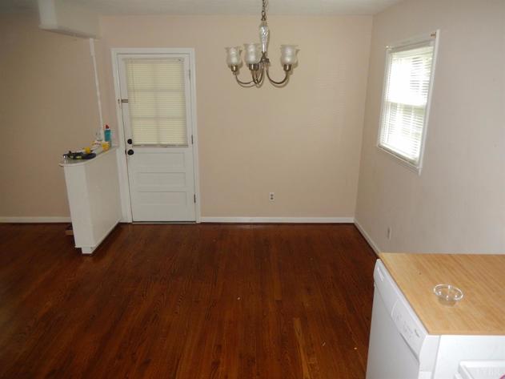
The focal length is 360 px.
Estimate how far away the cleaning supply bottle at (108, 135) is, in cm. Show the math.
Edges: (107, 124), (109, 147)
Physical size: about 26.3 cm
Apparent size = sqrt((109 - 107)^2 + (147 - 124)^2) = 23 px
Distance from the camera = focal length * physical size / apparent size = 360 * 26.3 / 23 = 411.7 cm
